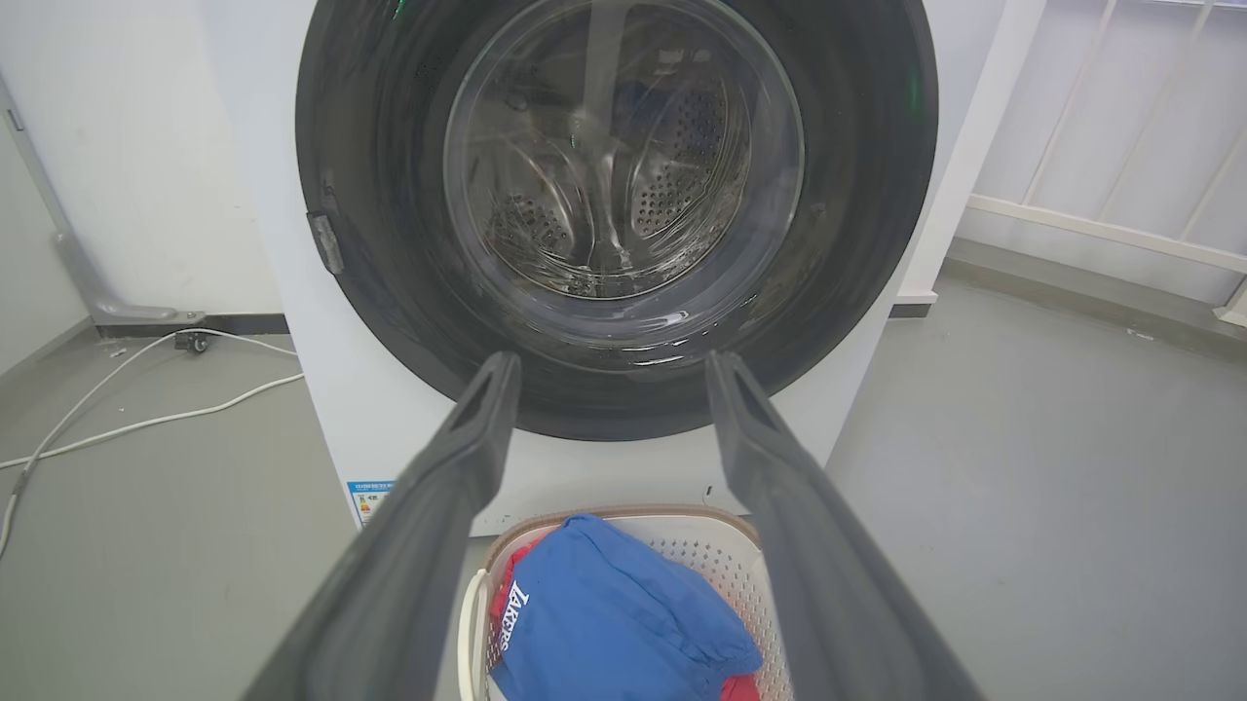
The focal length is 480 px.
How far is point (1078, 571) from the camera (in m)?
0.663
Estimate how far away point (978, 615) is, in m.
0.608
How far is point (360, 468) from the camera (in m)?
0.539
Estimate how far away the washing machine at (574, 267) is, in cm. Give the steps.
Real size ~ 54.7 cm
Opposite edges: (273, 267), (897, 267)
Size in the image = 897 - 273 = 624 px
Depth = focal length * real size / size in the image = 480 * 54.7 / 624 = 42.1 cm
